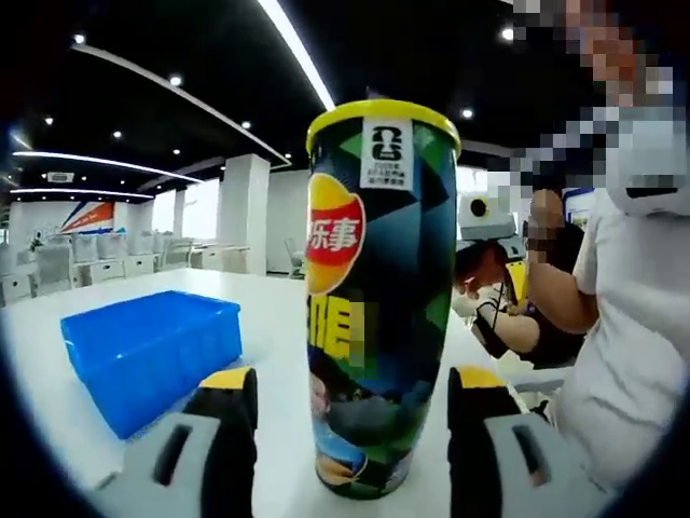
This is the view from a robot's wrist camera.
Operator: Which is the more distant of the surface at [332, 237] and the white tabletop at [274, 313]? Answer in a sentence.
Robot: The white tabletop at [274, 313] is more distant.
Operator: Estimate the distance between the camera and the surface at [214, 366]. Report lengths in meters. Tell me briefly.
Robot: Maybe 0.20 m.
Operator: Hey, which is nearer the camera, the surface at [270, 182] or the surface at [369, 77]? Tell me briefly.
Robot: the surface at [369, 77]
Operator: depth of the surface at [464, 113]
Report lengths in meters. Tell me briefly.
Robot: Close to 2.46 m.
